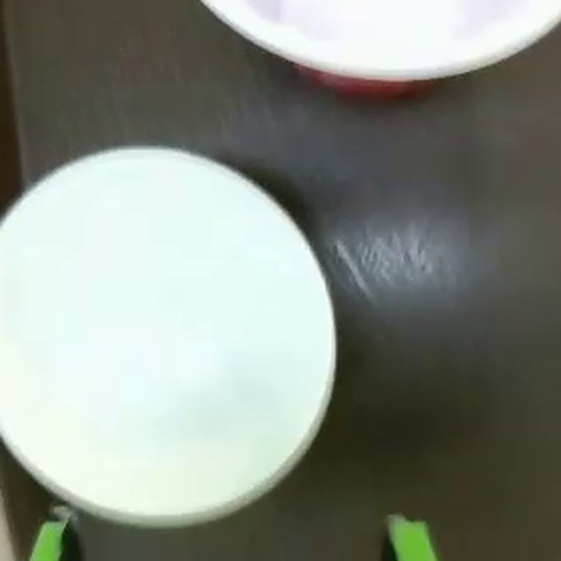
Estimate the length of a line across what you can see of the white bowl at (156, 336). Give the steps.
Actual size ≈ 11.3 cm
Opposite edges: (152, 148), (152, 526)
Apparent size = 526 − 148 = 378 px
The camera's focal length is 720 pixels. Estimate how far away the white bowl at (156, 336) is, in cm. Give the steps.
Distance from the camera = focal length × actual size ÷ apparent size = 720 × 11.3 ÷ 378 = 21.5 cm
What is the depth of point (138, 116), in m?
0.254
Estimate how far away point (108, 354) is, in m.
0.214
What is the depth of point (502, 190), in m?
0.238
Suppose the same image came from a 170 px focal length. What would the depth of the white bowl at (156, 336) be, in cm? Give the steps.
Distance from the camera = focal length × actual size ÷ apparent size = 170 × 11.3 ÷ 378 = 5.1 cm
